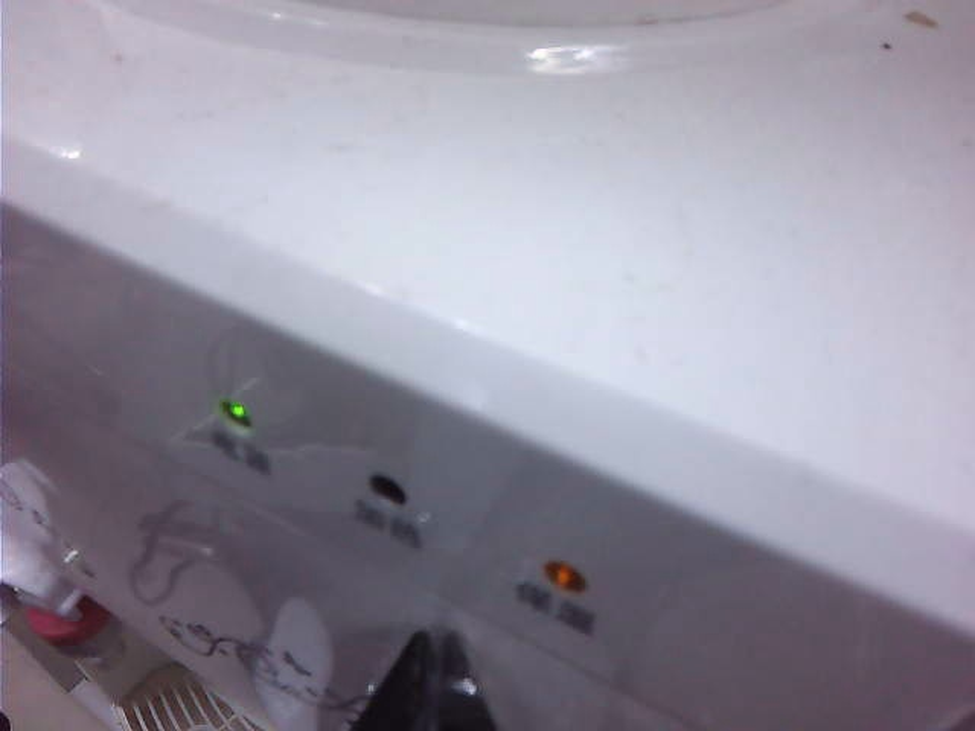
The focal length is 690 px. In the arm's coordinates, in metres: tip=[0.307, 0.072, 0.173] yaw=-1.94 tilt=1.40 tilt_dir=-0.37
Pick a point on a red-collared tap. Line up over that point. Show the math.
Red-collared tap: at (61, 625)
Where the gripper would land: (431, 632)
Error right in the image ≈ -0.134 m
Error up in the image ≈ 0.067 m
Image right, in the arm's axes = (cos(yaw), sin(yaw)) = (cos(-1.94), sin(-1.94)) = (-0.361, -0.933)
Image up, in the arm's axes = (-sin(yaw), cos(yaw)) = (0.933, -0.361)
Move = error right · image right + error up · image up = -0.134 · (-0.361, -0.933) + 0.067 · (0.933, -0.361) = (0.111, 0.101) m
New position = tip + move = (0.307, 0.072) + (0.111, 0.101) = (0.418, 0.173) m
Distance to move = √(0.111² + 0.101²) = 0.150 m
Lined up before the move (within 0.02 m)? 0.150 ≥ 0.02, so no
